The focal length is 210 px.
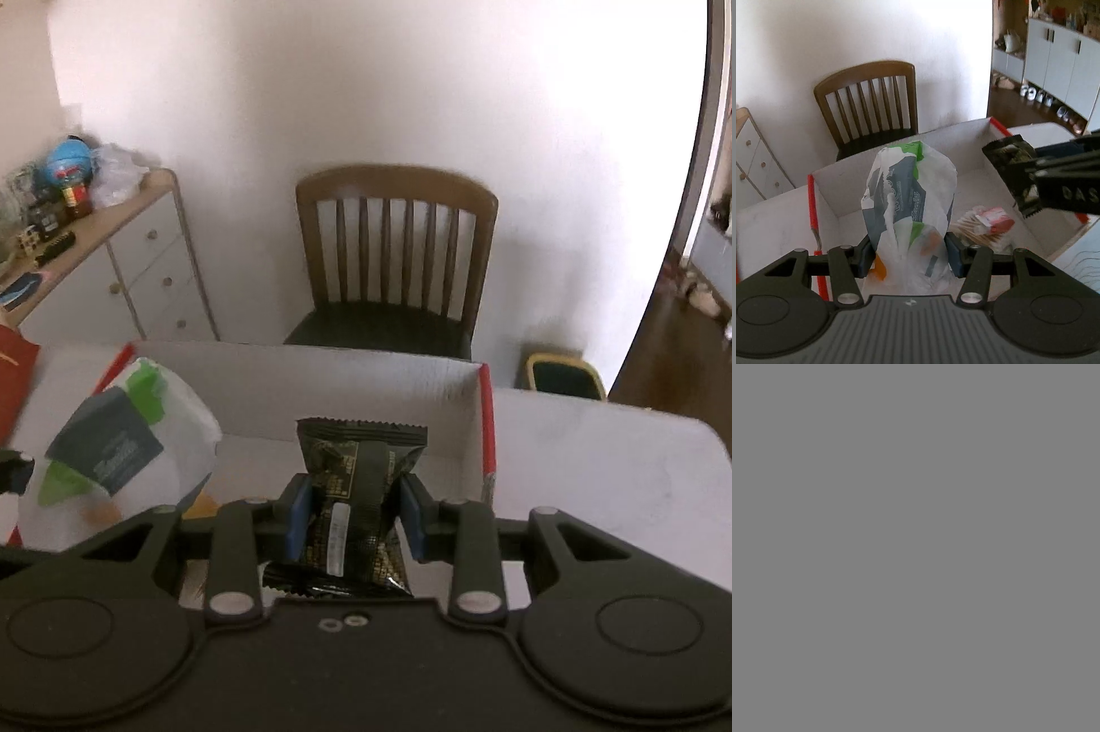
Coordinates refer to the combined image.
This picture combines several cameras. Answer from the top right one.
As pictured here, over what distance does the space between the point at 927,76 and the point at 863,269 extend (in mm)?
1035

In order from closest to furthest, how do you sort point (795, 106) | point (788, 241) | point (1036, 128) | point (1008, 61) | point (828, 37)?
1. point (788, 241)
2. point (1036, 128)
3. point (828, 37)
4. point (795, 106)
5. point (1008, 61)

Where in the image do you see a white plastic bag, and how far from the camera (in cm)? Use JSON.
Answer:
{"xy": [909, 201], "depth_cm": 11.7}

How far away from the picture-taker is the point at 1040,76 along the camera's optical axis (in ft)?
5.964

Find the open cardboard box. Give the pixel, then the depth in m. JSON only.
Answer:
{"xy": [849, 189], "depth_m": 0.289}

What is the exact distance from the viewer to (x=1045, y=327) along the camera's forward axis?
0.130 feet

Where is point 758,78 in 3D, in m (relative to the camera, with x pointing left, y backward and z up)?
(0.682, -0.624, 0.456)

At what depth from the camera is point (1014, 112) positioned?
75.54 inches

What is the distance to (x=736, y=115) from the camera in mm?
641

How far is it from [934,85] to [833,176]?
3.004 feet

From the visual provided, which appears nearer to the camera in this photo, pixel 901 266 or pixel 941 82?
pixel 901 266

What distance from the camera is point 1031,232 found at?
11.00 inches

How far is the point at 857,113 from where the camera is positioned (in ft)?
3.101

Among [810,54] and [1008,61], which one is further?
[1008,61]

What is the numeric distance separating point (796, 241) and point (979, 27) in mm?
1161

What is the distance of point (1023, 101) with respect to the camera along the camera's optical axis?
2055 millimetres

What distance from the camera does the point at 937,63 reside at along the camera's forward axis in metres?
0.920

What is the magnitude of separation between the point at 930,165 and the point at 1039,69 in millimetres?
2450

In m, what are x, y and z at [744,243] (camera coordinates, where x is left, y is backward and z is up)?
(0.340, -0.294, -0.119)
